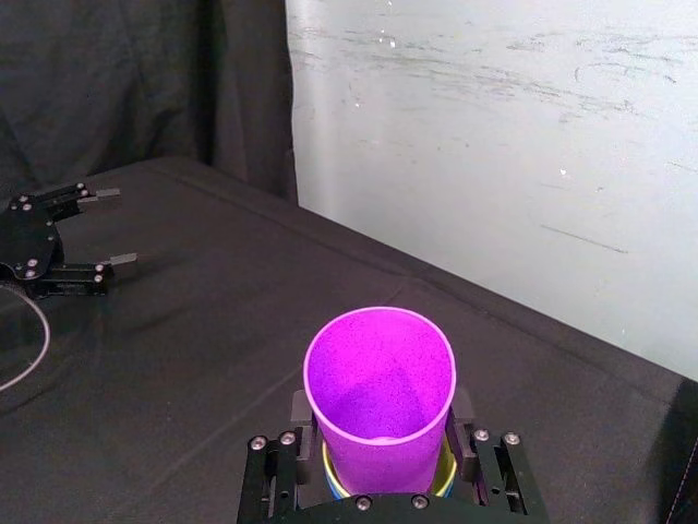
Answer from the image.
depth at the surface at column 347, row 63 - 786 mm.
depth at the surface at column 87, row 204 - 362 mm.
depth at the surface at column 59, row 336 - 404 mm.
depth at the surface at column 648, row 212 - 537 mm.
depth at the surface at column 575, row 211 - 603 mm.
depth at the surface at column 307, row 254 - 513 mm.
